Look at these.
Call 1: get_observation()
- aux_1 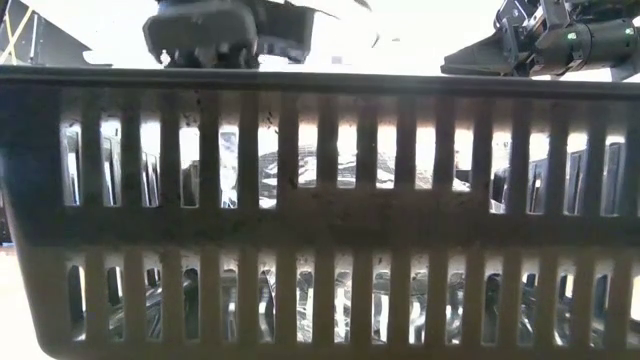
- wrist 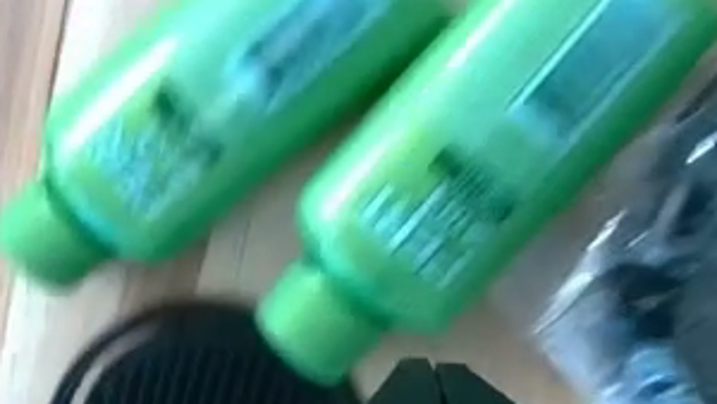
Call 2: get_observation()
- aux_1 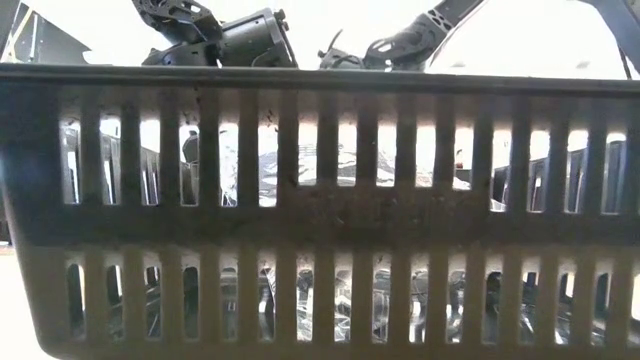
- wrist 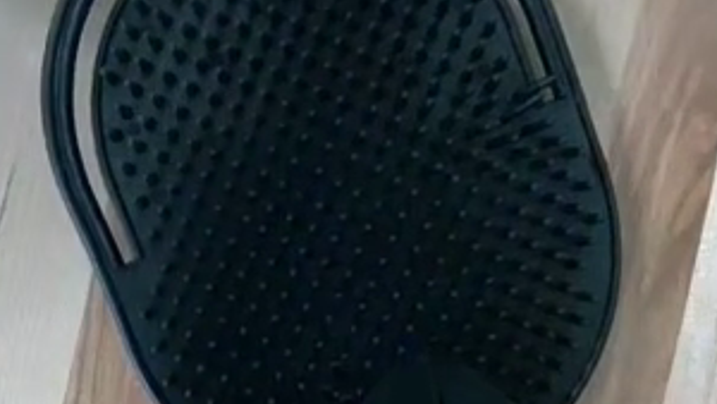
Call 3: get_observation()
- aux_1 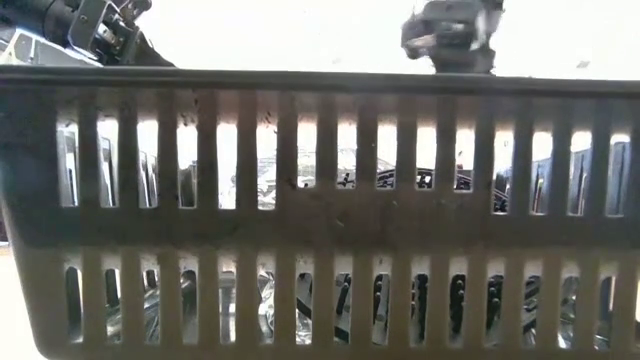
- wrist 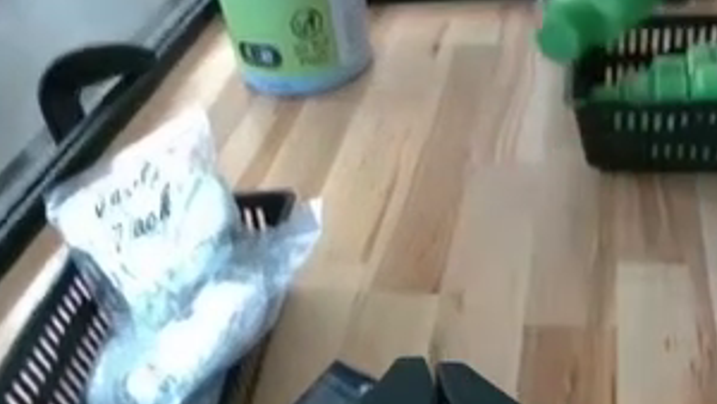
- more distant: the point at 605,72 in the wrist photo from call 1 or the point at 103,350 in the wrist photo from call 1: the point at 103,350 in the wrist photo from call 1
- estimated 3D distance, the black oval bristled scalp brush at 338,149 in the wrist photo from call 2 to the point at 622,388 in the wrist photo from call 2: 0.056 m
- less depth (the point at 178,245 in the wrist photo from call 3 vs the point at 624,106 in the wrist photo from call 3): the point at 178,245 in the wrist photo from call 3
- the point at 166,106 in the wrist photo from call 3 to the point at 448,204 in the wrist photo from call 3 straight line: 0.286 m
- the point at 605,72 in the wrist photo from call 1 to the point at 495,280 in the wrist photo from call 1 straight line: 0.049 m
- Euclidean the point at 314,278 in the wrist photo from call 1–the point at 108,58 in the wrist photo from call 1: 0.061 m
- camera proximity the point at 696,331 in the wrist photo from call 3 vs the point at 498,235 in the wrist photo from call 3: the point at 696,331 in the wrist photo from call 3
